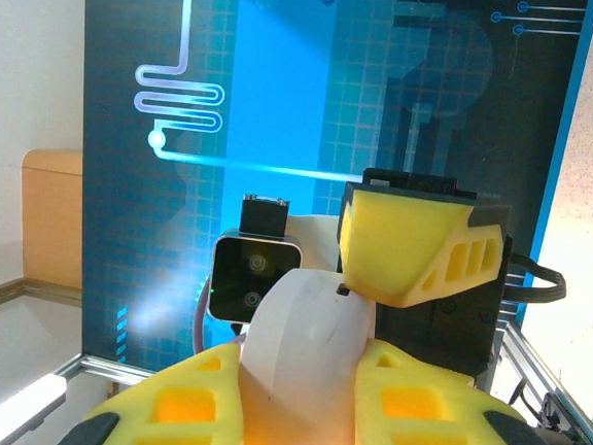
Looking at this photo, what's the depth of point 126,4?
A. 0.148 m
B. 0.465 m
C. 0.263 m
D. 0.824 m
D. 0.824 m
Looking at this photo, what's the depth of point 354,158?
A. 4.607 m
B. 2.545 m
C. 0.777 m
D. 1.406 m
C. 0.777 m
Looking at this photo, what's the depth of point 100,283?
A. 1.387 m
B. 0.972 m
B. 0.972 m
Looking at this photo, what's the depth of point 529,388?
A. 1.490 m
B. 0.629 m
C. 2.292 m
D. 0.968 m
B. 0.629 m
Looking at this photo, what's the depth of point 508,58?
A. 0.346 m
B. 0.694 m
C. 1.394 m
B. 0.694 m
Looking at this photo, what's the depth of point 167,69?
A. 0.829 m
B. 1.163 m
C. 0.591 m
A. 0.829 m
